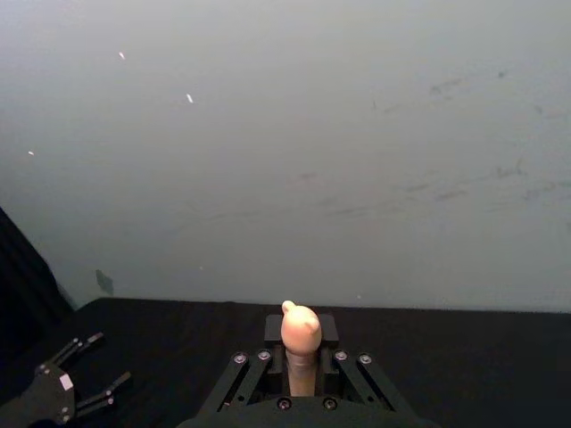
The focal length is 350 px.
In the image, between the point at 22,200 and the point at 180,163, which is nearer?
the point at 180,163

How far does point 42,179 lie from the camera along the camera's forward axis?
0.710m

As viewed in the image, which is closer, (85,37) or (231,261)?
(85,37)

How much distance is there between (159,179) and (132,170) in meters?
0.055

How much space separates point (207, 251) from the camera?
614 mm

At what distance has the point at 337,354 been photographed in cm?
13.8

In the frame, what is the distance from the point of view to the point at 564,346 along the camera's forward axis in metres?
0.367

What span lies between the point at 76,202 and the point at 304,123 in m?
0.531

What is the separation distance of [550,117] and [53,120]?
0.705m

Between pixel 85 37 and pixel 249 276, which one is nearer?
pixel 85 37

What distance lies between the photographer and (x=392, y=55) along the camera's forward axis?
13.63 inches

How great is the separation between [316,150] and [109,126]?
34.6 centimetres

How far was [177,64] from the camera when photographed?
17.66 inches

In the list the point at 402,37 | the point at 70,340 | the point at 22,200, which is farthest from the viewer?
the point at 22,200

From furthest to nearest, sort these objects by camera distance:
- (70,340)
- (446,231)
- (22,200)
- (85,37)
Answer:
(22,200) → (70,340) → (85,37) → (446,231)

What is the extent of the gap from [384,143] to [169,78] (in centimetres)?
29.1

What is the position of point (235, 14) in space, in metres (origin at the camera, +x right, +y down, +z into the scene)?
(-0.054, -0.222, 0.387)

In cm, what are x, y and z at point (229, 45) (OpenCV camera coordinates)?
(-6.3, -19.8, 40.8)

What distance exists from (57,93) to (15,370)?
1.816 ft

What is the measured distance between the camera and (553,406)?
321mm

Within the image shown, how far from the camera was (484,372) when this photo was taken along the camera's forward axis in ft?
1.215

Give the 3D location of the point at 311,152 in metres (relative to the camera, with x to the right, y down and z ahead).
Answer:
(0.035, -0.077, 0.436)

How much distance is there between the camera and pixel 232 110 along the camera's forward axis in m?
0.451
